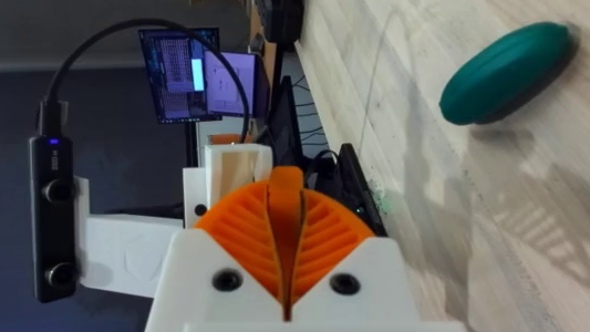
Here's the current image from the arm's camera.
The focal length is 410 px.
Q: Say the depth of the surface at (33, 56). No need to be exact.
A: I'd estimate 169 cm.
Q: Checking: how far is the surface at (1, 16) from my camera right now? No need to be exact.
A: Depth: 155 cm.
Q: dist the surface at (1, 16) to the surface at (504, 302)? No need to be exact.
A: That's roughly 194 cm.
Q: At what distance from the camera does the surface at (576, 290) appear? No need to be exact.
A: 22 cm or so.
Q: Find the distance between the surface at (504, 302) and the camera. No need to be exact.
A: 28 cm from the camera.
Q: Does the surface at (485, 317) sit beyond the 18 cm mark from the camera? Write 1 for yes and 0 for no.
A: 1
